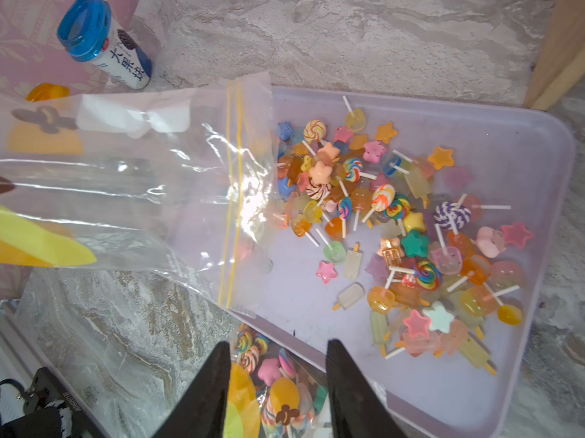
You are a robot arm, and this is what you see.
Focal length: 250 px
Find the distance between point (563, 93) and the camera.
About 20.2 centimeters

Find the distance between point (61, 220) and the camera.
About 10.8 centimeters

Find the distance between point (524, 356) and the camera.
About 21.1 centimeters

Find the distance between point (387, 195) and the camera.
About 23.8 centimeters

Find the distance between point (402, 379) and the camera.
About 23.0 centimeters

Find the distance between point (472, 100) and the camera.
About 25.6 centimeters

